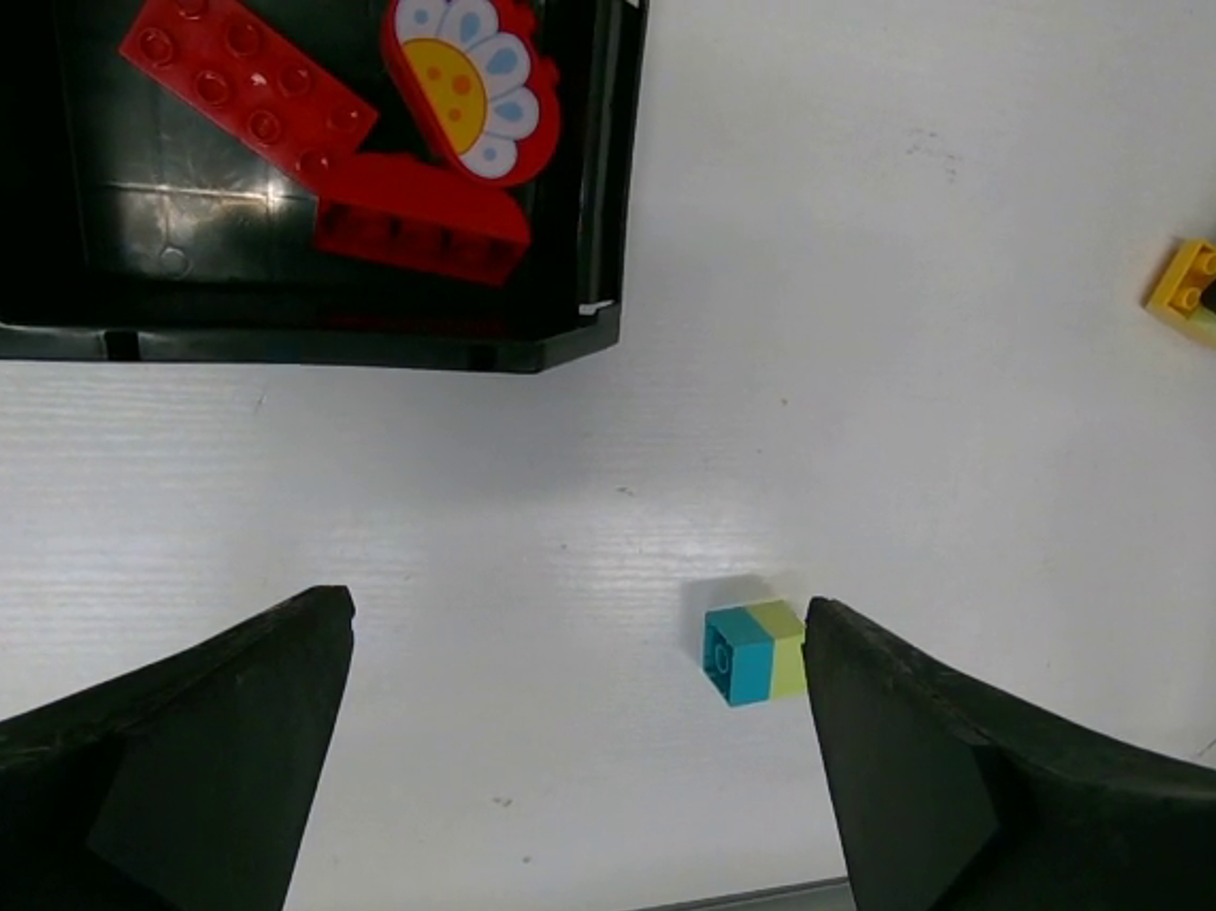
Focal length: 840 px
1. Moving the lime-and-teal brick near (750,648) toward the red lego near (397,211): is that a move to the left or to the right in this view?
left
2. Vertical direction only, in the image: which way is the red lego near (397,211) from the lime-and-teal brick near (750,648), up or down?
up
